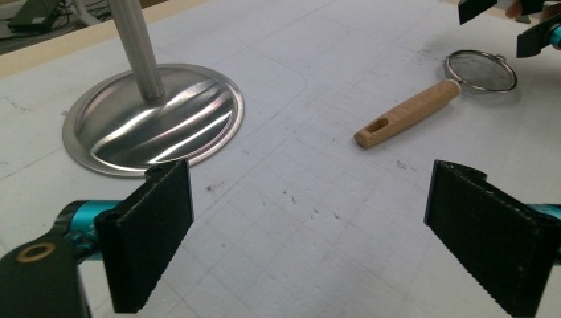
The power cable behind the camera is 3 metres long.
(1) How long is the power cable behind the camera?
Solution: The power cable is 3 metres long.
(2) For this photo, is the surface at (533, 284) or the strainer at (409, 115) closer to the camera?
Solution: surface at (533, 284)
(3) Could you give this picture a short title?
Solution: Strainer and Metal Stand on a Worktable
(4) Estimate the camera's range to the surface at (167, 43). Use centimetres.
Solution: 33.3
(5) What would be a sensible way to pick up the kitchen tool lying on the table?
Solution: Grip it by its wooden handle rather than by the delicate mesh.
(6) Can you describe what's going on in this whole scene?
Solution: A white, scuffed work surface holds a small mesh strainer and a metal stand with a round, shiny base. Two black gripper jaws reach in from the left and right, with teal parts behind them. Part of another black and teal device and some fingertips show at the top right corner.
